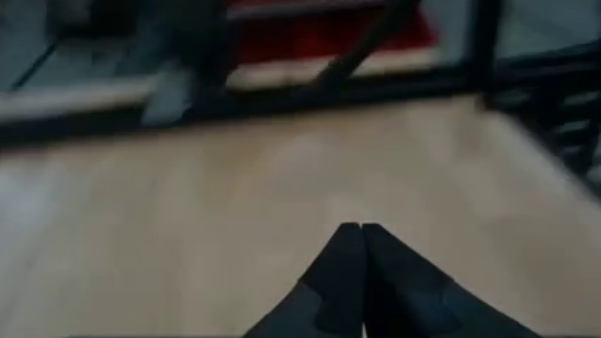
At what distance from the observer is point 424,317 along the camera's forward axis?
62 millimetres

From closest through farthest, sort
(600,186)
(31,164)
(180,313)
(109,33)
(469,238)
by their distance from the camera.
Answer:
(109,33)
(180,313)
(469,238)
(600,186)
(31,164)

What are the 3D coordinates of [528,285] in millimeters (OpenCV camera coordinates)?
(174, 89, 339)

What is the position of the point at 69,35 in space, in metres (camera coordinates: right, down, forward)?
(-0.095, -0.055, 0.190)

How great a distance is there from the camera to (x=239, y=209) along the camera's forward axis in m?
0.443

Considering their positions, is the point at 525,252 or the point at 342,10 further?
the point at 342,10

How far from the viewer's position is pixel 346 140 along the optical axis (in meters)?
0.538

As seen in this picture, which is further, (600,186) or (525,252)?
(600,186)

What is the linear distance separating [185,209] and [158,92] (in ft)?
0.828

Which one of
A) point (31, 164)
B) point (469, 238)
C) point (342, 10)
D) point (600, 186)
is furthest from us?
point (342, 10)

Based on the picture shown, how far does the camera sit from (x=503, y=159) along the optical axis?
0.482 metres

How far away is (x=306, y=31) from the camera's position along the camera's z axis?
1943mm

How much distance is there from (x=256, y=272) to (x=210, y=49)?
28.7 cm

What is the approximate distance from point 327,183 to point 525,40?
3.167 metres

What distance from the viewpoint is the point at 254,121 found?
23.55 inches

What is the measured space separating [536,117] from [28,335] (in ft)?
2.162

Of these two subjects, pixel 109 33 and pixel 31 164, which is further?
pixel 31 164

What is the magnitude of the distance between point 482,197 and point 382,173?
0.102 m

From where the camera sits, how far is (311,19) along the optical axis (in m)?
1.925

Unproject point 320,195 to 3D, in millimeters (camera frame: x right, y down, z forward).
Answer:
(20, 26, 453)

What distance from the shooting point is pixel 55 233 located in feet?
1.416

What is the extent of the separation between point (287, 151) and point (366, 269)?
0.448 m

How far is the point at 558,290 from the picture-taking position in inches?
13.13
